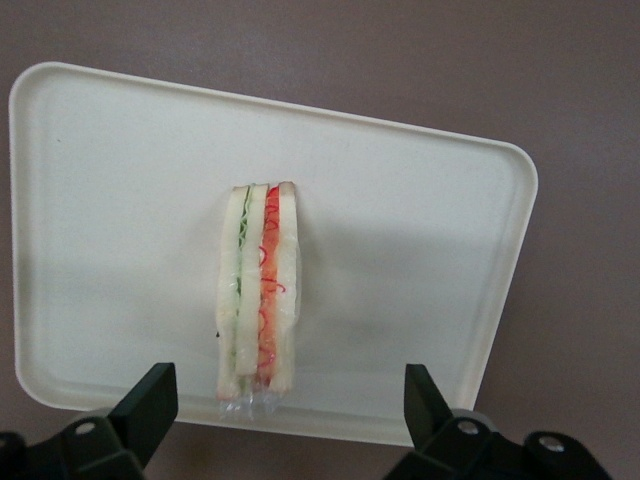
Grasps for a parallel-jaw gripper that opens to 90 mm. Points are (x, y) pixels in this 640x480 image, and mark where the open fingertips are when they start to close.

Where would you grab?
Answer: [[204, 292], [311, 290]]

